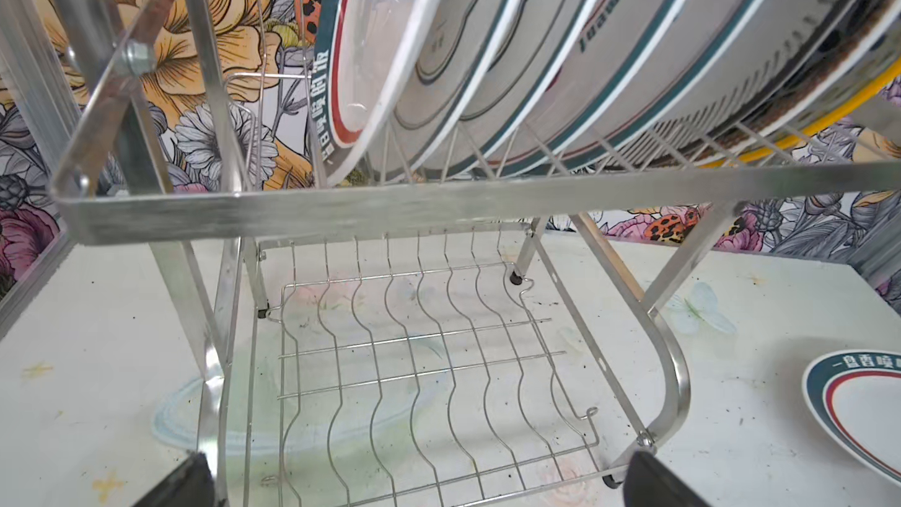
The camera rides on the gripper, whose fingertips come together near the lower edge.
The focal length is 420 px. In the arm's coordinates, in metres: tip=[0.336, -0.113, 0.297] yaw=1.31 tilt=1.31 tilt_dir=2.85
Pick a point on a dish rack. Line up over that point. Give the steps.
Dish rack: at (421, 198)
Going straight down, the gripper lands: below the image
Offset right in the image: about -0.006 m
Offset up in the image: about 0.044 m
Image right, in the arm's axes = (cos(yaw), sin(yaw)) = (cos(1.31), sin(1.31)) = (0.258, 0.966)
Image up, in the arm's axes = (-sin(yaw), cos(yaw)) = (-0.966, 0.258)
Move = offset right * image right + offset up * image up = -0.006 * (0.258, 0.966) + 0.044 * (-0.966, 0.258) = (-0.044, 0.006) m
Goal = tip + move = (0.336, -0.113) + (-0.044, 0.006) = (0.292, -0.107) m
Distance to move = sqrt((-0.044)^2 + 0.006^2) = 0.044 m
Already lined up (within 0.02 m)? 0.044 >= 0.02, so no
